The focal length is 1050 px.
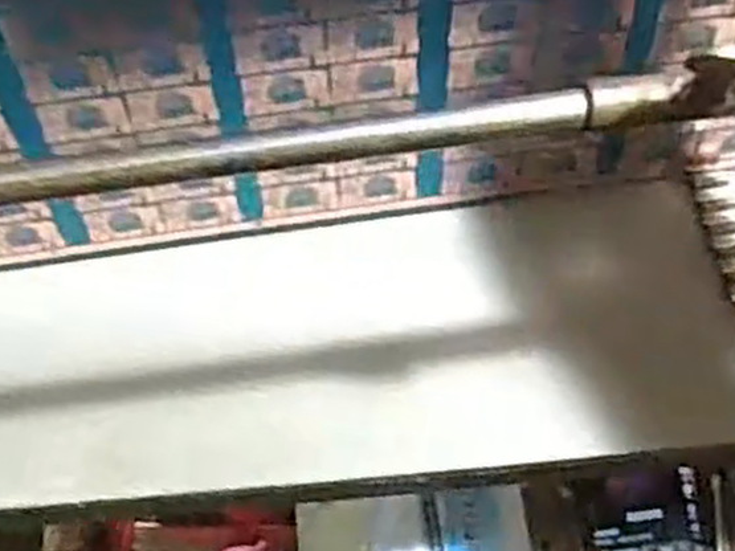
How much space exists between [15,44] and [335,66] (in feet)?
0.408

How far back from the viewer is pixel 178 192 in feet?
1.591

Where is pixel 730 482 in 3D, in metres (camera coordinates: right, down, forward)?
(0.225, 0.131, 0.663)

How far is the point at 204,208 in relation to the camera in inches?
19.49

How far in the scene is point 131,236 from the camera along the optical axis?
19.67 inches

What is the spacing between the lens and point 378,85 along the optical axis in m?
0.442

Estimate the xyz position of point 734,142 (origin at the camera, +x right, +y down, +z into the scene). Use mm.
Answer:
(173, -62, 515)

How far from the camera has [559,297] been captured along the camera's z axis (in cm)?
48.4

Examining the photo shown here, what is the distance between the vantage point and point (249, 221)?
19.90 inches

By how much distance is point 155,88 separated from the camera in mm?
426

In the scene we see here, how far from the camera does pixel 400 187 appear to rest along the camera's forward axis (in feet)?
1.634

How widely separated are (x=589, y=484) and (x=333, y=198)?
26.8 centimetres

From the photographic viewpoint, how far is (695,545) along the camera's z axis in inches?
24.83

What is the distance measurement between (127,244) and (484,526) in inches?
9.77

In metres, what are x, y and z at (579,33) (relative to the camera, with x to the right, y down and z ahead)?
(0.085, -0.096, 0.436)

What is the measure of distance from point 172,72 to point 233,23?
0.035 metres
